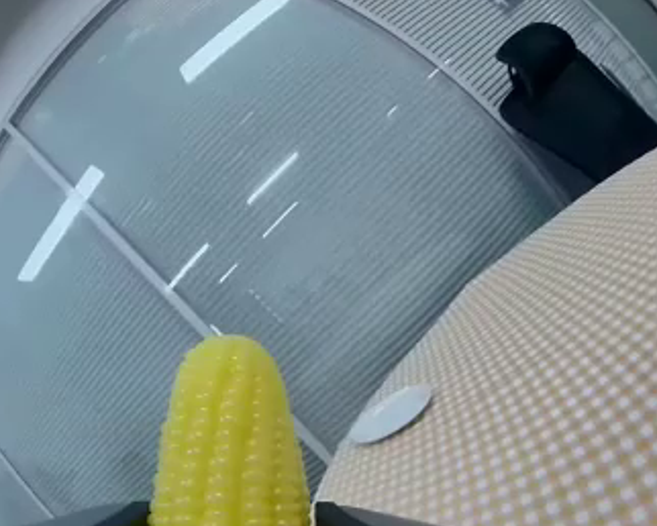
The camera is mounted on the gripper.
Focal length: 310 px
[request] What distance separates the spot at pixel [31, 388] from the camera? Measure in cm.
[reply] 68.8 centimetres.
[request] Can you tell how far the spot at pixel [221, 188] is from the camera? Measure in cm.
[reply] 85.5 centimetres.
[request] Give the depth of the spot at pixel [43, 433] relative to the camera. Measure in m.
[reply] 0.664 metres.
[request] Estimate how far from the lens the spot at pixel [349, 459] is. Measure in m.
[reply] 0.489 metres.
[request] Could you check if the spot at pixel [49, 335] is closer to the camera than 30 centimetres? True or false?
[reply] False.
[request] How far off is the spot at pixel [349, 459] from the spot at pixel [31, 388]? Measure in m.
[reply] 1.099 metres.
